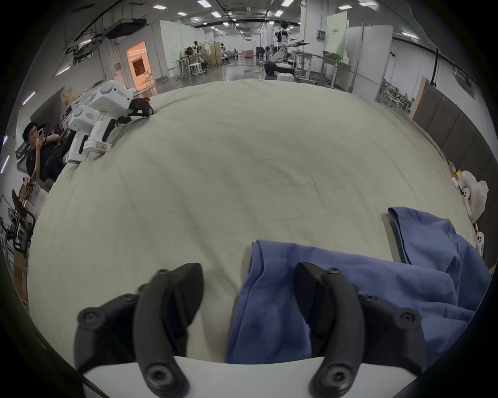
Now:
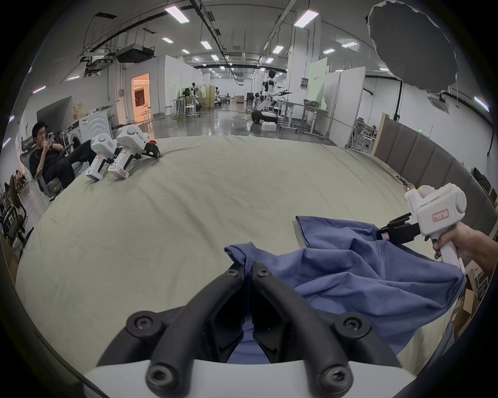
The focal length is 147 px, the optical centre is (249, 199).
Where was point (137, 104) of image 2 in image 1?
[137, 74]
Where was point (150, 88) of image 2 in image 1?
[148, 55]
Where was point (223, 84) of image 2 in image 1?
[228, 40]
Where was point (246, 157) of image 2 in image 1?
[272, 102]
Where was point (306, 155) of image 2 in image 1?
[348, 105]
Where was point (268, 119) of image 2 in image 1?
[284, 71]
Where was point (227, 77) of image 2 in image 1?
[232, 33]
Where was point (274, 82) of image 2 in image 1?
[287, 33]
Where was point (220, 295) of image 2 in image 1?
on the gripper
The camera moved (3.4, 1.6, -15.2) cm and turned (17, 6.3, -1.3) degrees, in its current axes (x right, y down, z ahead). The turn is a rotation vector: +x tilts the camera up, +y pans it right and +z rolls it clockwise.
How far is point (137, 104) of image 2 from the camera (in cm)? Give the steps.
In image 1: (137, 74)
Lens distortion: too large to triangulate
Estimated depth ≈ 443.9 cm
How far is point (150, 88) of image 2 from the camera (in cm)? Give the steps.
In image 1: (148, 55)
Lens distortion: too large to triangulate
Estimated depth ≈ 406.0 cm
